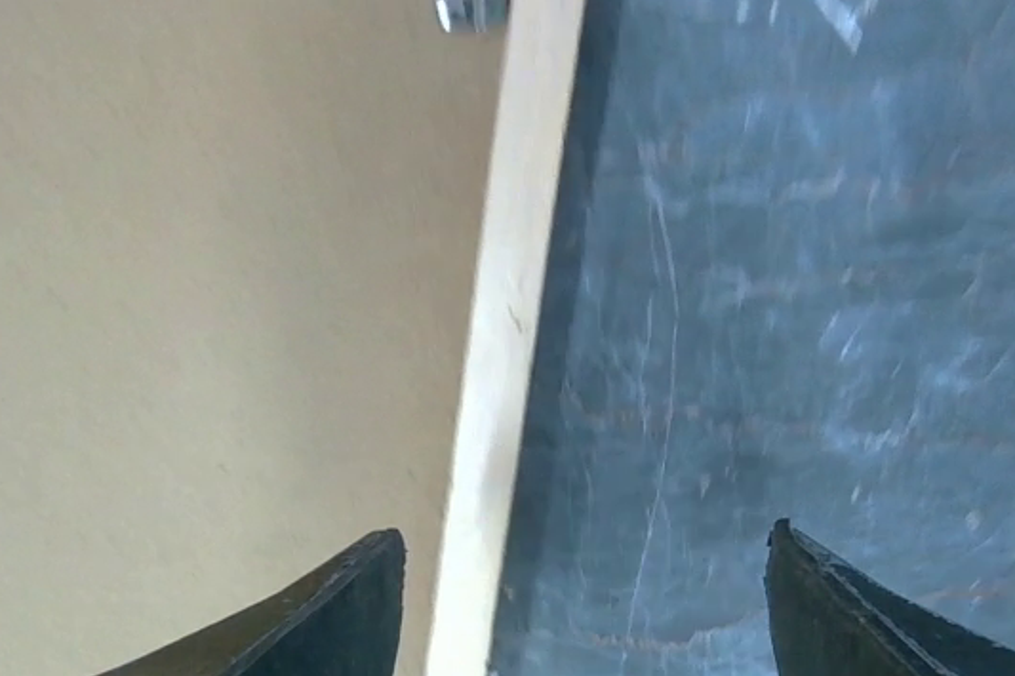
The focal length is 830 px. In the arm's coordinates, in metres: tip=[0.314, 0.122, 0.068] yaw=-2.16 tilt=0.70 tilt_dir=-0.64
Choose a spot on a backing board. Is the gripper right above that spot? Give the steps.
Backing board: at (113, 280)
Going straight down, the gripper lands at: (575, 476)
Error right in the picture ≈ -0.109 m
Error up in the picture ≈ 0.048 m
Picture right, in the arm's axes = (cos(yaw), sin(yaw)) = (cos(-2.16), sin(-2.16)) = (-0.556, -0.831)
Picture up, in the arm's axes = (-sin(yaw), cos(yaw)) = (0.831, -0.556)
Move = error right × picture right + error up × picture up = -0.109 × (-0.556, -0.831) + 0.048 × (0.831, -0.556) = (0.100, 0.064) m
Goal = tip + move = (0.314, 0.122) + (0.100, 0.064) = (0.414, 0.186) m
Length of the move = √(0.100² + 0.064²) = 0.119 m
Lined up (within 0.02 m)? 0.119 ≥ 0.02, so no
